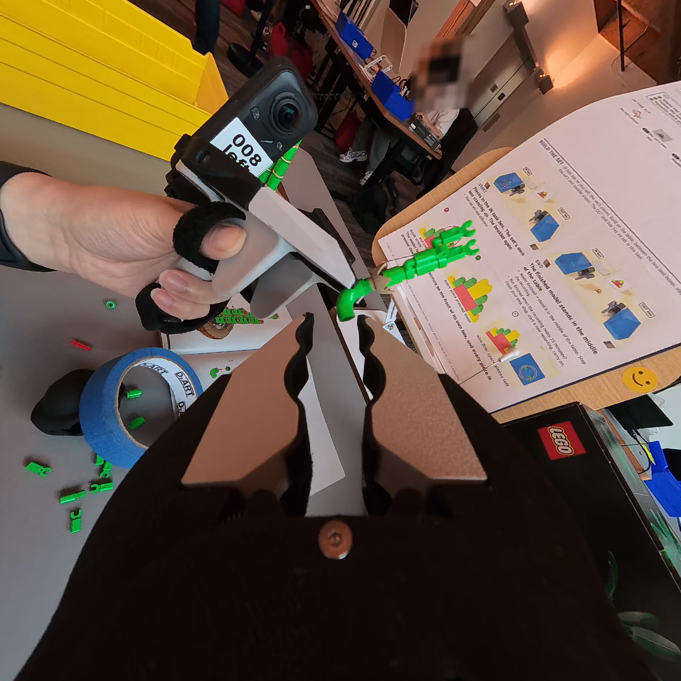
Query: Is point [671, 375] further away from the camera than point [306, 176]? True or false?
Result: false
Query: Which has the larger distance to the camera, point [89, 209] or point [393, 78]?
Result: point [393, 78]
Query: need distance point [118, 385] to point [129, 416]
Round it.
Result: approximately 7 centimeters
